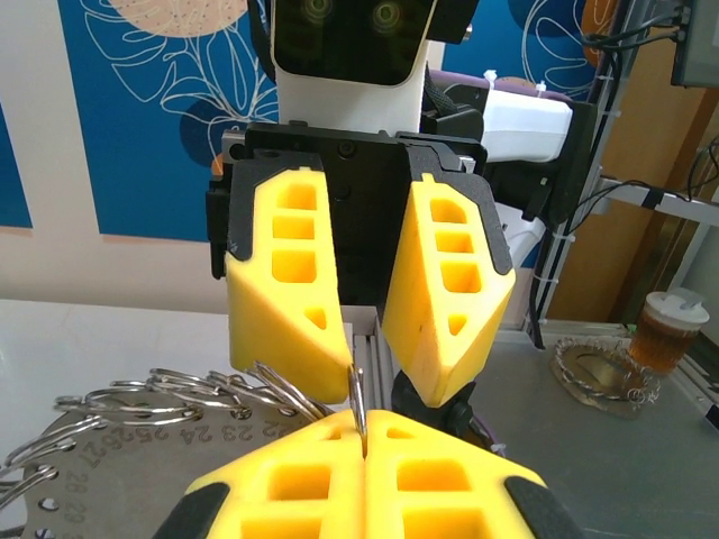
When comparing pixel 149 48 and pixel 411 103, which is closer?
pixel 411 103

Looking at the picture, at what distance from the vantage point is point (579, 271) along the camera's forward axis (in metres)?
1.019

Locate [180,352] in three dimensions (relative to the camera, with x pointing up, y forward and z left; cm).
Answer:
(-13.1, 69.3, 28.3)

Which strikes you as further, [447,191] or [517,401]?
[517,401]

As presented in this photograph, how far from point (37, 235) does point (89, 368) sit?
27.9cm

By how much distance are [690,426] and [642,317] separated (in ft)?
0.599

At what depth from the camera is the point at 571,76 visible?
2.143ft

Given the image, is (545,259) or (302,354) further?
(545,259)

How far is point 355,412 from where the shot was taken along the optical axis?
0.281ft

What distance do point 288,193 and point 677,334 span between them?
803mm

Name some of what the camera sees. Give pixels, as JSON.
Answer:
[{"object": "keyring", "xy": [357, 393]}]

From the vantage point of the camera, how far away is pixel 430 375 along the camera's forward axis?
10.1cm

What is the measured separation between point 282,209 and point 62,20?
2.336 feet

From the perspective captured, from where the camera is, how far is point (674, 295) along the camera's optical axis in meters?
0.738

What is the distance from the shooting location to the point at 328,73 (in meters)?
0.134

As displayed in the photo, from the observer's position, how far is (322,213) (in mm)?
114

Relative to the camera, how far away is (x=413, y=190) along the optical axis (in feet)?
0.419

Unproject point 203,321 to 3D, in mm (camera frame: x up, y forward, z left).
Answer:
(-92, 769, 273)
